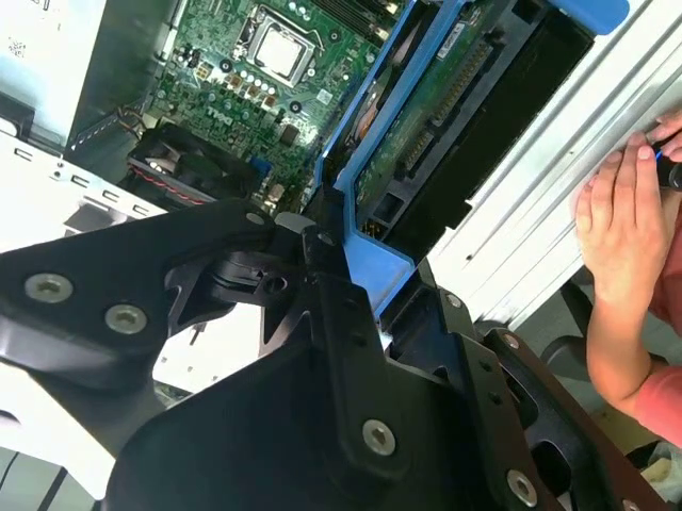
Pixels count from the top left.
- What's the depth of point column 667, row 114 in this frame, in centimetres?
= 44.8
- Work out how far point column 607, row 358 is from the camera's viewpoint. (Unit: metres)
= 0.597
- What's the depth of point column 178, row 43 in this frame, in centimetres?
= 39.1
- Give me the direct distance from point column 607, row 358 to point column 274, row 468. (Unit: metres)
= 0.674
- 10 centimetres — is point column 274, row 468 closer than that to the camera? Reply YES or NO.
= YES.
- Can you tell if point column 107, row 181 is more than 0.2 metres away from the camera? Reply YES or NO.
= YES.
